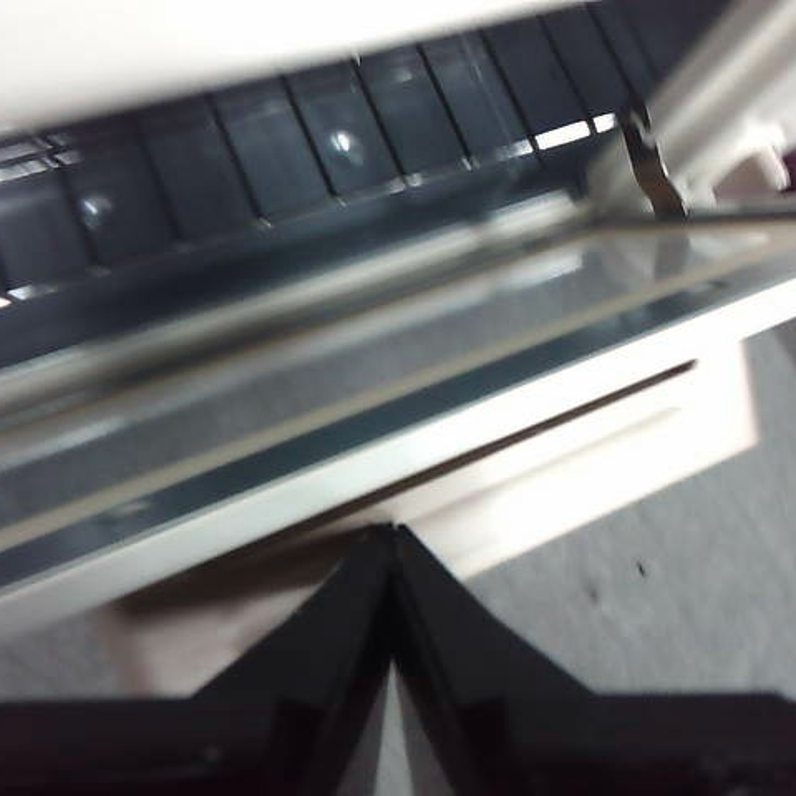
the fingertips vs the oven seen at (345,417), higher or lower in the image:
Lower
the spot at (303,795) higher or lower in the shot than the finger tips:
Lower
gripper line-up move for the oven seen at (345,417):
Left: 0.3 inches / up: 1.0 inches
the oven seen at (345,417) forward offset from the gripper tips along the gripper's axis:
0.4 inches
